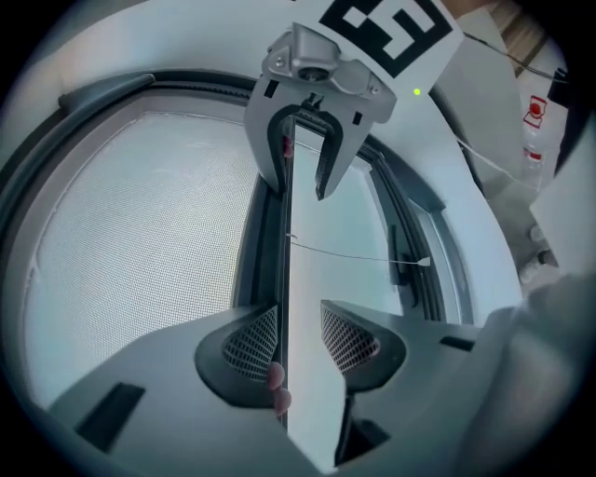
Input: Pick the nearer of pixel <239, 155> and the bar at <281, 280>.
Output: bar at <281, 280>
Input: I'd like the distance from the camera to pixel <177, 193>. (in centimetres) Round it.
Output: 17
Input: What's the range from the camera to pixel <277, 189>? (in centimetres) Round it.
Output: 13
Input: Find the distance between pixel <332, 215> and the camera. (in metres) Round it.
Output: 0.28
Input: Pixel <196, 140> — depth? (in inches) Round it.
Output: 9
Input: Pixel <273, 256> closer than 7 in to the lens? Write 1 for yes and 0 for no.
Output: 1
